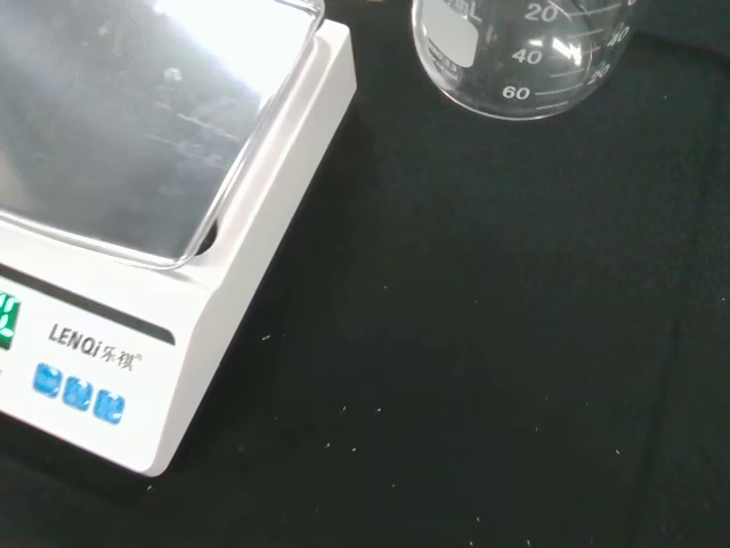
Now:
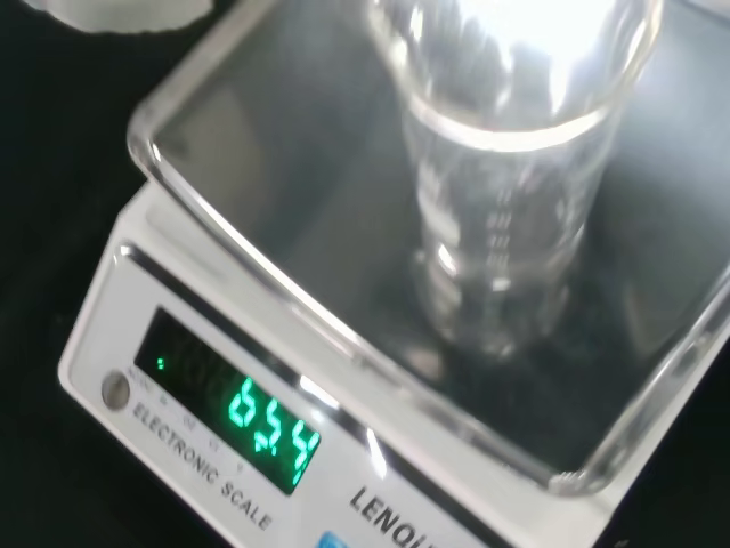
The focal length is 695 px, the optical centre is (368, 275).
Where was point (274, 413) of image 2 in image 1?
out of view
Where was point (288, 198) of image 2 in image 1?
out of view
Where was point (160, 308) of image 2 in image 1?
out of view
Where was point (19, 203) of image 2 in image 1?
out of view
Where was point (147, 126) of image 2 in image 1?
out of view
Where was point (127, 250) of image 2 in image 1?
out of view
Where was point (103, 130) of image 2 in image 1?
out of view
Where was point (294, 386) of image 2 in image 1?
out of view
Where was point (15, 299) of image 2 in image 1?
out of view
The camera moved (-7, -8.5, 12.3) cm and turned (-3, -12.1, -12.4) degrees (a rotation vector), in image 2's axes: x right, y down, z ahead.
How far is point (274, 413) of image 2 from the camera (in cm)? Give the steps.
In image 1: out of view, so can't triangulate
Estimated depth ~ 23.1 cm
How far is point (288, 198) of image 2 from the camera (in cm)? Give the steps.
In image 1: out of view, so can't triangulate
Estimated depth ~ 22.2 cm
